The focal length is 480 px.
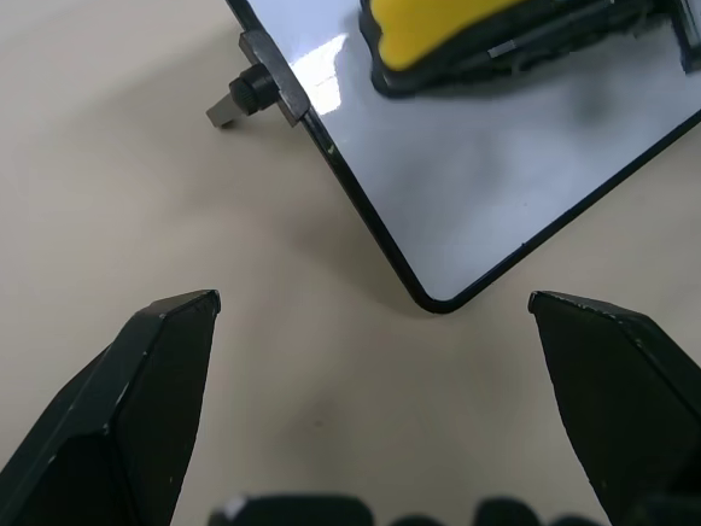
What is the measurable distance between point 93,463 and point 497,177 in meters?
0.155

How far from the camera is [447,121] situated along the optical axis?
6.55 inches

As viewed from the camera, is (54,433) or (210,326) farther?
(210,326)

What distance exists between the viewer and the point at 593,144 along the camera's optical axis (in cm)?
18.3

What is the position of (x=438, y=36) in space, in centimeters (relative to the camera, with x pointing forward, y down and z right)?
(15.3, -7.2, 2.8)

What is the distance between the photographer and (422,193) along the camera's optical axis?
0.547 ft

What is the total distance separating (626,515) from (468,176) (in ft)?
0.398

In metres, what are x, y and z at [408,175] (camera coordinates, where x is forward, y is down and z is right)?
(0.165, -0.030, 0.020)

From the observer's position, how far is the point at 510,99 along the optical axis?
17.1 centimetres

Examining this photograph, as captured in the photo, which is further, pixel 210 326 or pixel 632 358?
pixel 210 326

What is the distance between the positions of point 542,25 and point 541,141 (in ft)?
0.137

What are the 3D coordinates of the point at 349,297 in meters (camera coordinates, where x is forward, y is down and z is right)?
(0.180, 0.013, -0.001)

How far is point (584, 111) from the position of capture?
17.9 centimetres

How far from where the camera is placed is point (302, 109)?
0.499ft

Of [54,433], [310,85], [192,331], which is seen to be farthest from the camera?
[310,85]

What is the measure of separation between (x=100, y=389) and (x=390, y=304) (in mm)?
125

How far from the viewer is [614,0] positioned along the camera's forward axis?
149mm

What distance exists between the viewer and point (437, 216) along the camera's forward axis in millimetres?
169

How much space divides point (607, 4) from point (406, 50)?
6.3cm

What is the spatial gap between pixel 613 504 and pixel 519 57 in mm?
135

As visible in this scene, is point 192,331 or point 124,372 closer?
point 124,372

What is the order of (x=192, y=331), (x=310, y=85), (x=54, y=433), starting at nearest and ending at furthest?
1. (x=54, y=433)
2. (x=192, y=331)
3. (x=310, y=85)

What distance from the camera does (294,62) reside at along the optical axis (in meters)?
0.153
